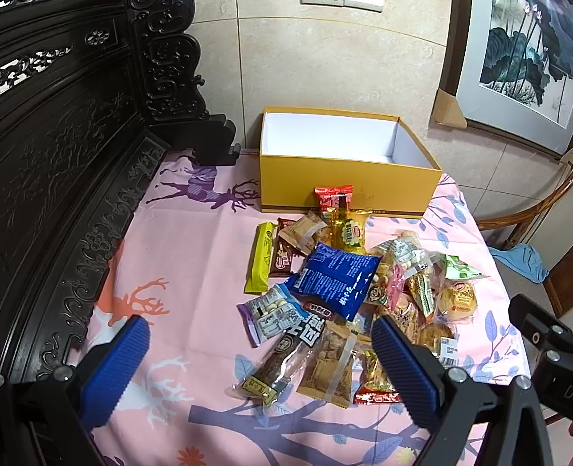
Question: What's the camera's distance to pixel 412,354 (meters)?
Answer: 0.082 m

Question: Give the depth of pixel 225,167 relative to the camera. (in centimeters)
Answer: 59.6 cm

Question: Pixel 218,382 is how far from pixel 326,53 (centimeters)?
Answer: 62.4 cm

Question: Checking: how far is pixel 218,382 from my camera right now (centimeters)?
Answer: 28.9 cm

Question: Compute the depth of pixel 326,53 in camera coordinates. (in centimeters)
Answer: 49.4 cm

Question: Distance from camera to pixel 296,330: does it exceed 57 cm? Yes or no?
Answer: No

